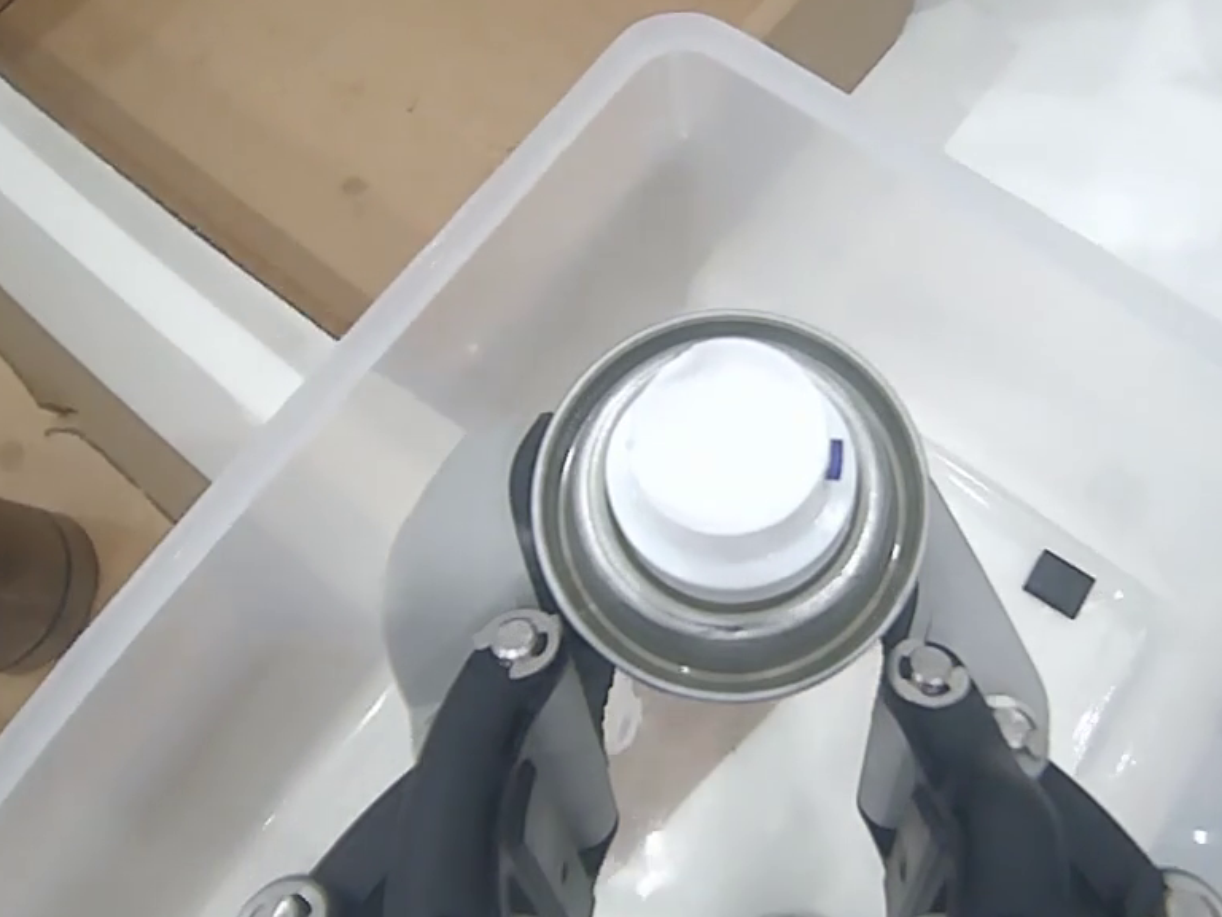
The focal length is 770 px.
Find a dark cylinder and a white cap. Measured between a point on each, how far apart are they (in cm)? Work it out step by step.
Dark cylinder: at (10, 597), depth ~ 19.9 cm
White cap: at (731, 457), depth ~ 8.6 cm
Difference in the image plane ~ 19.9 cm
Depth difference = 19.9 - 8.6 = 11.3 cm
Total distance = sqrt(difference in the image plane**2 + depth difference**2) = sqrt(19.9**2 + 11.3**2) = 22.9 cm
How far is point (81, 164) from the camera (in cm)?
27.2
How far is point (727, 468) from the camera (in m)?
0.085
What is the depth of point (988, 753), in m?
0.081
